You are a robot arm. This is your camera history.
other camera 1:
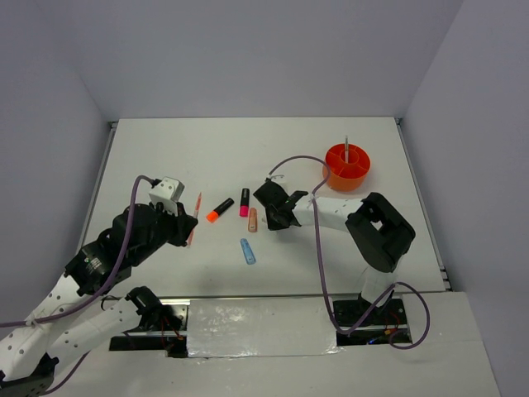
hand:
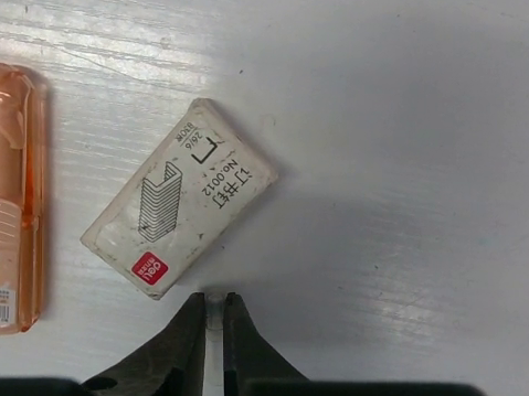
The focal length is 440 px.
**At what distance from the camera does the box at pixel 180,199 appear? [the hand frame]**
121 millimetres

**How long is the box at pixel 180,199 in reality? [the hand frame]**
53 millimetres

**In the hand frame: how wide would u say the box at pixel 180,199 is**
29 millimetres

